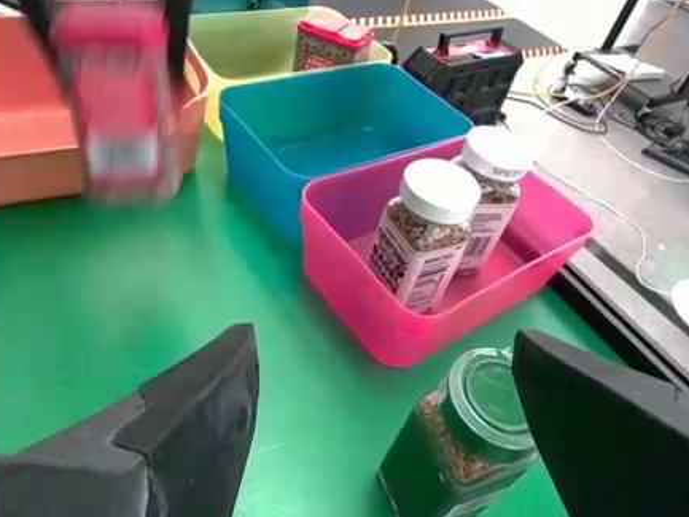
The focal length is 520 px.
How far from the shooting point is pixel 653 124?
2.569 metres

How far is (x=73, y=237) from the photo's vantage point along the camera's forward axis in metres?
0.359

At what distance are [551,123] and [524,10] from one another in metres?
1.420

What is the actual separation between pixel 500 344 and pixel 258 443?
0.181 m

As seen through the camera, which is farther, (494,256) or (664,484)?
(494,256)

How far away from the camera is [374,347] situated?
0.328 metres

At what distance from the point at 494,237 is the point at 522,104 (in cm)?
241.9

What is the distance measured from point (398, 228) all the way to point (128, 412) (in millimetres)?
250

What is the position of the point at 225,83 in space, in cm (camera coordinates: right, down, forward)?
(-9.8, -14.4, 42.6)

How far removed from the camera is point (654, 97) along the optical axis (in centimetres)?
260.1

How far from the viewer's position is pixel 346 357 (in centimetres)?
33.2

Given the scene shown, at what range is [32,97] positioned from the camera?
0.433m

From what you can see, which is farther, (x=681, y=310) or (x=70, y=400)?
(x=681, y=310)

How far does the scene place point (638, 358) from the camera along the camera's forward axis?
365 millimetres

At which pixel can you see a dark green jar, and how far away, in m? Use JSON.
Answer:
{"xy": [462, 441], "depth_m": 0.205}

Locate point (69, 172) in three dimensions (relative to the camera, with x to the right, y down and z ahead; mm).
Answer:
(-192, -60, 359)

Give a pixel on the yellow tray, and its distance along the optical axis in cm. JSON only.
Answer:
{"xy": [244, 46], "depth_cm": 54.8}

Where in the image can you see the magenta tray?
[527,264]

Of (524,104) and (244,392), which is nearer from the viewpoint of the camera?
(244,392)

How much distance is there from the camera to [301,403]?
304mm
